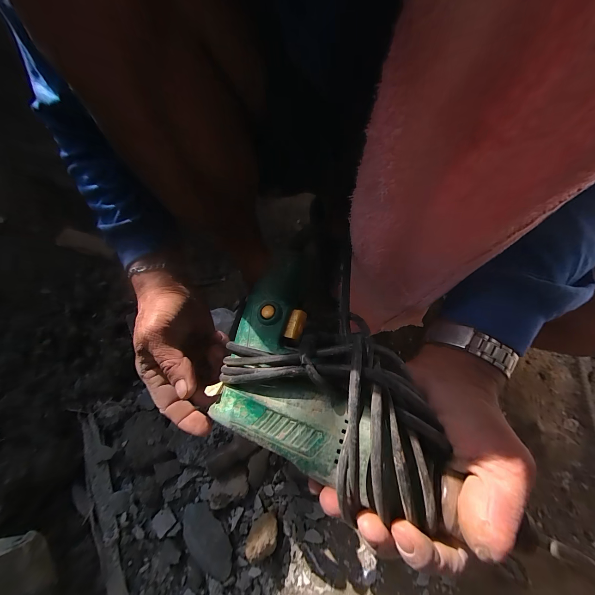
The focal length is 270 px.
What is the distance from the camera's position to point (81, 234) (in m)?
0.594

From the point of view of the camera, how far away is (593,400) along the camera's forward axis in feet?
1.406

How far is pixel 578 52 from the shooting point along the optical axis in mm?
104

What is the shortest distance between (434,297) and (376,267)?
55 mm

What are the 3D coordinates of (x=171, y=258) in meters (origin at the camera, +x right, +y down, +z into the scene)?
(-0.143, -0.045, 0.302)

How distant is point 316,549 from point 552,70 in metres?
0.465

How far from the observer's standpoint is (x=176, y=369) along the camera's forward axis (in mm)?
228

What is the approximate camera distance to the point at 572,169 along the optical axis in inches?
4.98

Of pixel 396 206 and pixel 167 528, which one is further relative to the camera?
pixel 167 528

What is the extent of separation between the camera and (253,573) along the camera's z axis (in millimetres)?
328

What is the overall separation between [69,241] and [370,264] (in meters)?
0.666

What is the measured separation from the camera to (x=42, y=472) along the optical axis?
34.1 cm

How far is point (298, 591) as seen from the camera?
12.23 inches

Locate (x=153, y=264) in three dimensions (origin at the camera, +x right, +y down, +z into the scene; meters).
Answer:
(-0.150, -0.034, 0.278)

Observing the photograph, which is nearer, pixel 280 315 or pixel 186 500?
pixel 280 315

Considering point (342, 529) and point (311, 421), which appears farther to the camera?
point (342, 529)

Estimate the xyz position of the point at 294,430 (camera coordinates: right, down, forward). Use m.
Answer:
(-0.002, 0.091, 0.183)

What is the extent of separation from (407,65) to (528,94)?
0.185ft

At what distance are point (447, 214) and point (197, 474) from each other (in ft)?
1.435

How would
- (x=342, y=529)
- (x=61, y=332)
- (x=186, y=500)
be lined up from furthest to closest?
(x=61, y=332) > (x=186, y=500) > (x=342, y=529)

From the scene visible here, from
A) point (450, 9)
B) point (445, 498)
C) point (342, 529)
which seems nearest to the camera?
point (450, 9)

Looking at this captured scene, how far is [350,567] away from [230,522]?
15.5 centimetres

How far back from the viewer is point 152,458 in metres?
0.376
